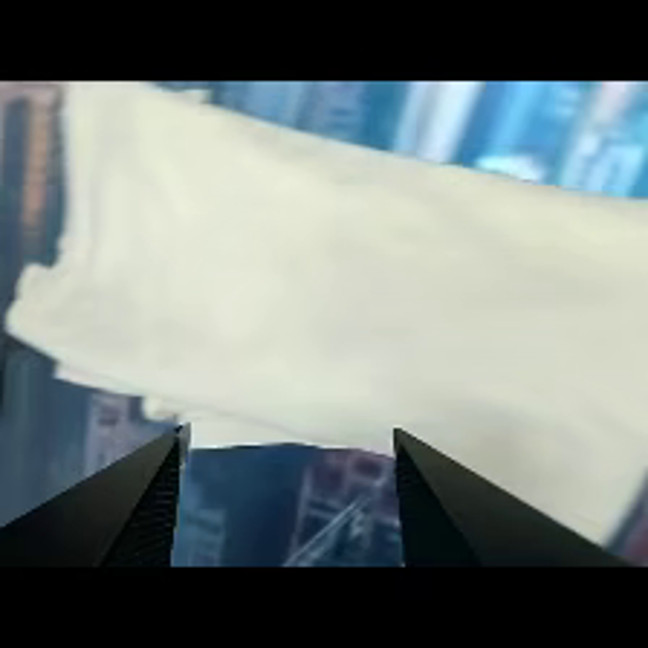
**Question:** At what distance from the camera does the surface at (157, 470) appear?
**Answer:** 0.159 metres.

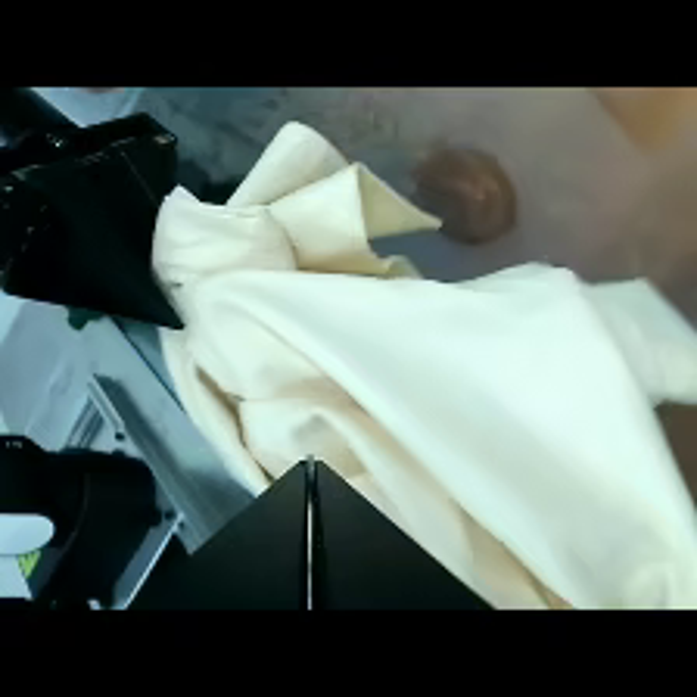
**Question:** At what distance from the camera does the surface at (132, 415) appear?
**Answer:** 0.778 metres.

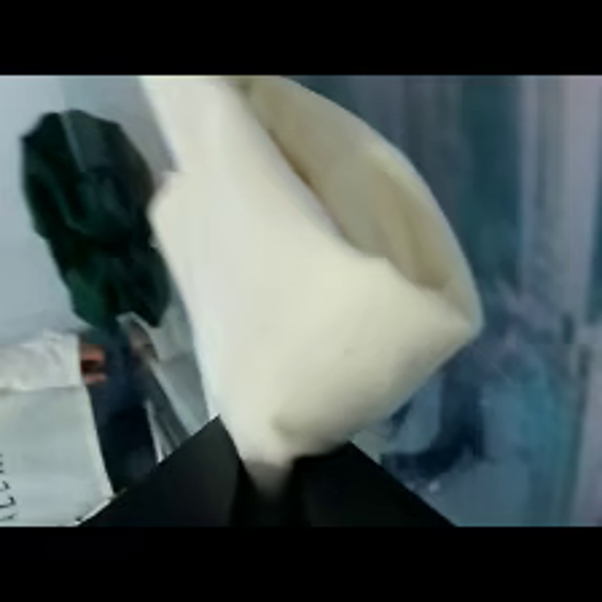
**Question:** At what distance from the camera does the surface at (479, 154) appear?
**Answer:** 0.233 metres.

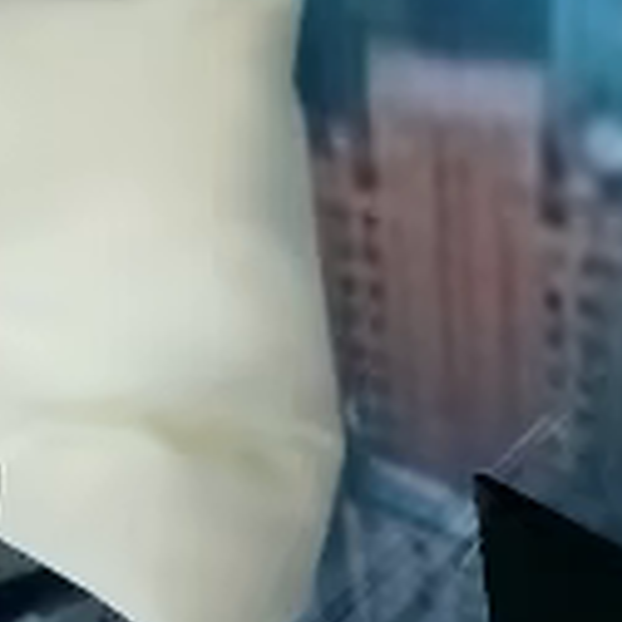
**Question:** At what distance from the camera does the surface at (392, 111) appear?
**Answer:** 0.226 metres.

